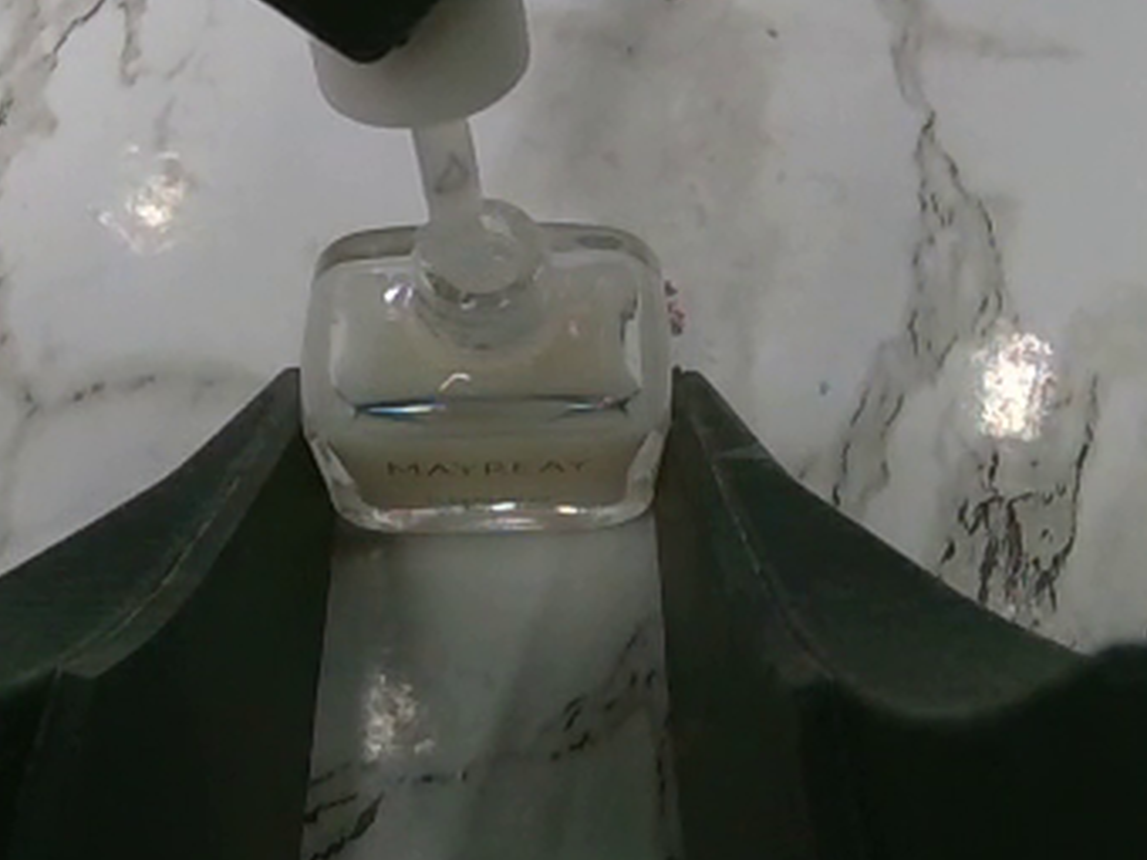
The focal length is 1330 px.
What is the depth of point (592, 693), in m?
0.14
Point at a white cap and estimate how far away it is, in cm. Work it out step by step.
Pixel: (463, 52)
Opposite edges: (336, 109), (523, 8)
Span in pixels = √((523 - 336)² + (109 - 8)²) = 213 px
Actual span ≈ 1.5 cm
Depth = focal length · actual span / span in pixels = 1330 · 1.5 / 213 = 9.4 cm
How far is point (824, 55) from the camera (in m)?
0.18
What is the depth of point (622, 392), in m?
0.12
